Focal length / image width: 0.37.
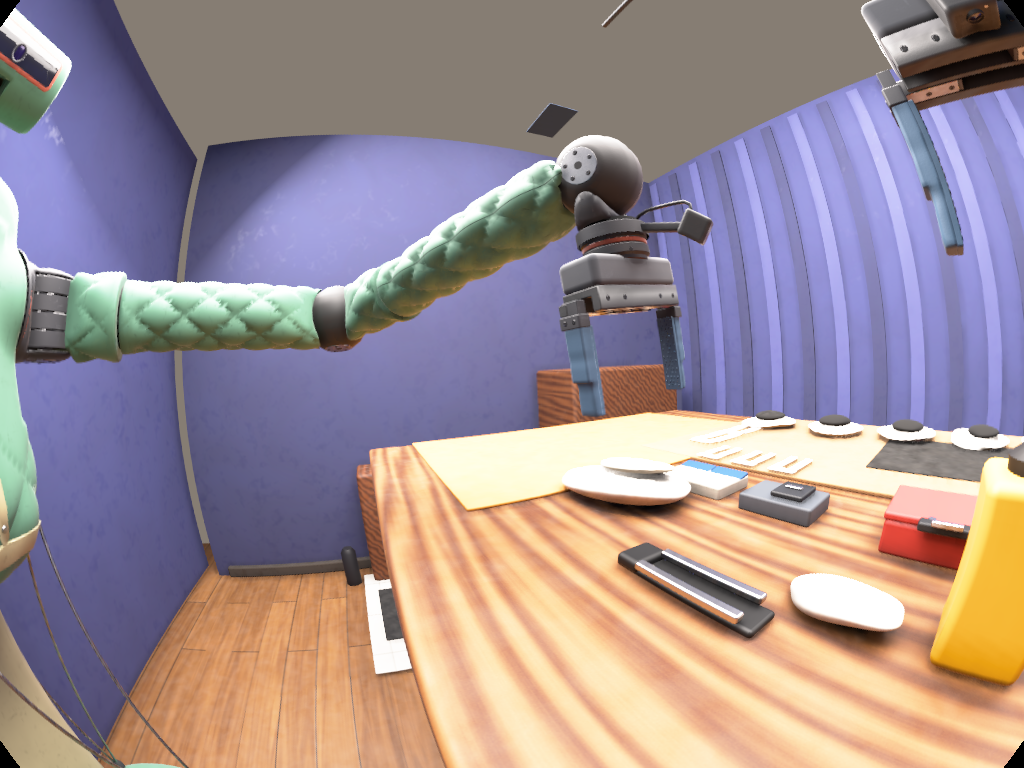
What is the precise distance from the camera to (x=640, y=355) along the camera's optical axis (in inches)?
91.84

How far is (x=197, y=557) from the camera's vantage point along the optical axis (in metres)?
1.326

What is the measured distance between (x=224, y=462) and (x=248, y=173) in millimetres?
1467

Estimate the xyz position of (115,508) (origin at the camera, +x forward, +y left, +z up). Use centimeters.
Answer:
(75.6, 143.5, -45.1)

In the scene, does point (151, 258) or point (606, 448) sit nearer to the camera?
point (606, 448)

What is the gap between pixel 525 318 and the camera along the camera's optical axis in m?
2.011

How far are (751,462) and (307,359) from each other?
173.8 centimetres

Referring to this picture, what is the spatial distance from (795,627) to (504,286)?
1.924 meters

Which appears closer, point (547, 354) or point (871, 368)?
point (871, 368)

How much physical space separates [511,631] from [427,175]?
2062 millimetres

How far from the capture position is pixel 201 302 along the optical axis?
408 mm

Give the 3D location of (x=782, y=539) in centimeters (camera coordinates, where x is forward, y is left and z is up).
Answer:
(33.9, -32.1, -18.5)

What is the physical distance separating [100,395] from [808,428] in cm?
231.3

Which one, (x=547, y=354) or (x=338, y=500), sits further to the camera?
(x=547, y=354)

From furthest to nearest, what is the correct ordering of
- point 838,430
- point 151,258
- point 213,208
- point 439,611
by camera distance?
1. point 213,208
2. point 151,258
3. point 838,430
4. point 439,611

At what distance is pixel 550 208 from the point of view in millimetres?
327

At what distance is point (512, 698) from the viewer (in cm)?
18.8

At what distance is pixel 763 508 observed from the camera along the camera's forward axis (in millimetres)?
411

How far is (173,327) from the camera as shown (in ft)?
1.246

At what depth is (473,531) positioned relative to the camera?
481mm

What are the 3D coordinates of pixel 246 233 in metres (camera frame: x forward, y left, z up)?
(1.425, 1.306, 0.740)

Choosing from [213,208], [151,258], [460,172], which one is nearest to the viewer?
[151,258]

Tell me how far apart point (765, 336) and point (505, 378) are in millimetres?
1456
